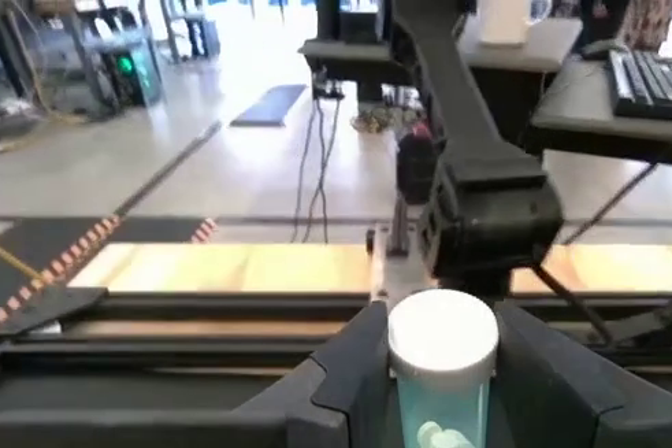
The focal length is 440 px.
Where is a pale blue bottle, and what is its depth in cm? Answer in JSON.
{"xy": [438, 397], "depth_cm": 9.5}
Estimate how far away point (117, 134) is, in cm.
322.8
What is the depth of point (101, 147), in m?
3.013
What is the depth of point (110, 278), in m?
0.438
